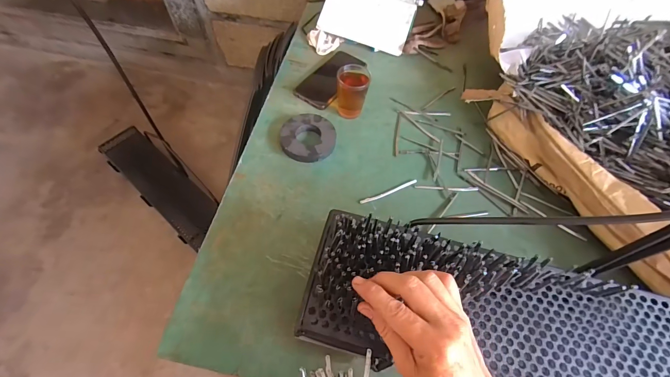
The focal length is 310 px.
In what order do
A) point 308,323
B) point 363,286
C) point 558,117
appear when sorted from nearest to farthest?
point 363,286 → point 308,323 → point 558,117

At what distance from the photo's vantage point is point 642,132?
0.45m

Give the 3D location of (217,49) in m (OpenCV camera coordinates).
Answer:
(-0.507, -0.597, 1.344)

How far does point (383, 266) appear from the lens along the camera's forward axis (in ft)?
1.05

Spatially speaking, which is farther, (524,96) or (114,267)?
(114,267)

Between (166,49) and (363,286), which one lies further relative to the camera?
(166,49)

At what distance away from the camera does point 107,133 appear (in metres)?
1.35

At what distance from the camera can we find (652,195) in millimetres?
440

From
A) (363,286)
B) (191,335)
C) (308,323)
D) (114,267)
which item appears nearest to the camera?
(363,286)

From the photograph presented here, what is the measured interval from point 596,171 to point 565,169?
3.6 cm

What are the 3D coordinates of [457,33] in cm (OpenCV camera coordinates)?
(28.8, -36.5, 73.8)

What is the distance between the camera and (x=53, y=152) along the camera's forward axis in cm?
124.7

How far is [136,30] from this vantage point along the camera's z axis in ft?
4.37

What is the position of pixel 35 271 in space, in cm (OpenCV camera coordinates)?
(-97.2, 26.9, 101.7)

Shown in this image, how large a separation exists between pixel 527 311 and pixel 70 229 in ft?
4.38

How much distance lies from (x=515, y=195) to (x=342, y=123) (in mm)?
322

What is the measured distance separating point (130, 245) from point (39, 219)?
35.0cm

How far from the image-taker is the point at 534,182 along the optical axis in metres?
0.54

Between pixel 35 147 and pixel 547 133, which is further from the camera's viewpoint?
pixel 35 147

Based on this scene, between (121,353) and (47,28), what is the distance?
1552 mm

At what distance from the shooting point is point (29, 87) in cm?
139.8

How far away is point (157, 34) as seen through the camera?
1.34m

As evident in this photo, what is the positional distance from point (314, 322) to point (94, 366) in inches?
37.31
